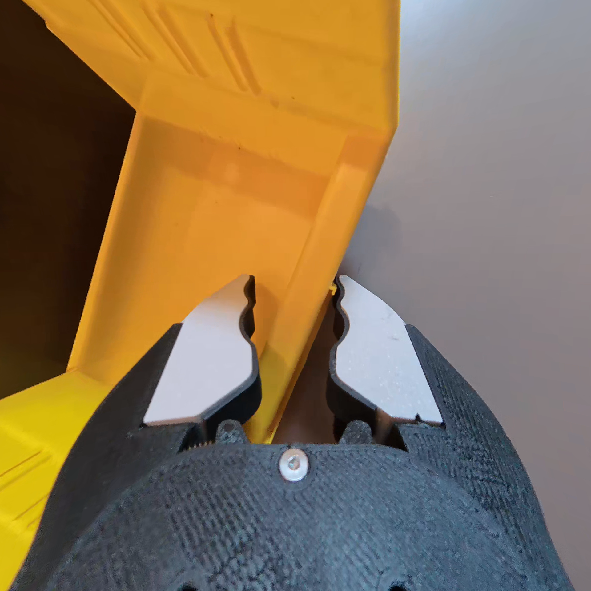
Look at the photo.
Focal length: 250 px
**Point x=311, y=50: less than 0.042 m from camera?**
no

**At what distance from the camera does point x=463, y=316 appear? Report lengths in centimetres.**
13.7 cm

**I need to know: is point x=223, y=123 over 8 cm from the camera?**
yes

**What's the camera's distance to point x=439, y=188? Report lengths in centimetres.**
13.3 cm

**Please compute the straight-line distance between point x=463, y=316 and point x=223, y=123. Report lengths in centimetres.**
16.1 cm

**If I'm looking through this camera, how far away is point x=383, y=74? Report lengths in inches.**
2.6 in

